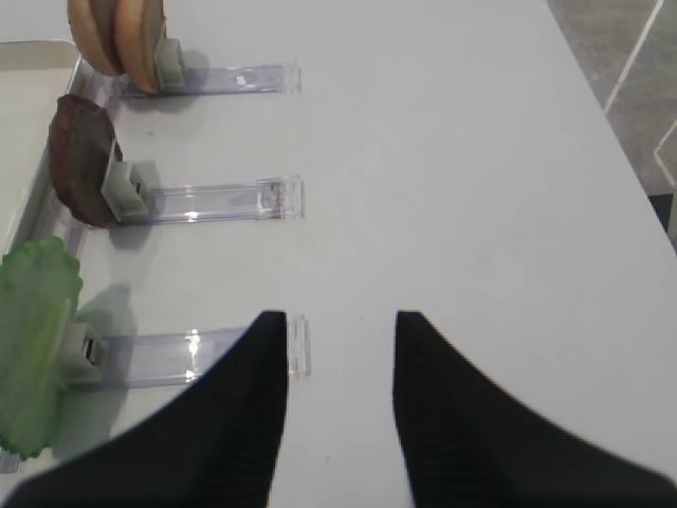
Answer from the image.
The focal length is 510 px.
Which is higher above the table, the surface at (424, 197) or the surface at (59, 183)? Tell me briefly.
It's the surface at (59, 183).
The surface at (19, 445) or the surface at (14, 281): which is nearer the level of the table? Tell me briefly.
The surface at (19, 445) is lower.
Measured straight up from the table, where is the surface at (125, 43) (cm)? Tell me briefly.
It's 7.0 cm up.
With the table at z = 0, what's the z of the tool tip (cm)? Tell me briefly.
The drop is 20.4 cm.
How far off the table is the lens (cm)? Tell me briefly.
It's 31.9 cm up.
